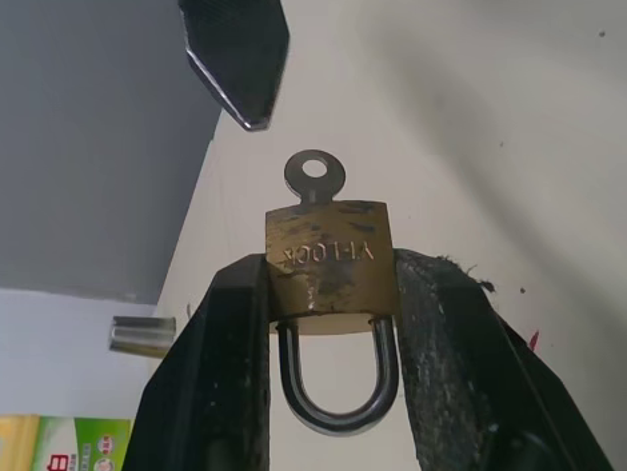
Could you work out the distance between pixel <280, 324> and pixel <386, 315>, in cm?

1.9 cm

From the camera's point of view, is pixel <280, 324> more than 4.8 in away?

no

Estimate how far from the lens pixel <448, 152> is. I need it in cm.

21.3 cm

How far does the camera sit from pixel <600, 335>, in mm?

142 mm

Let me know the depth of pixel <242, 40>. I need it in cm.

12.3 cm

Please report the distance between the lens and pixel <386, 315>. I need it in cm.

9.3 cm

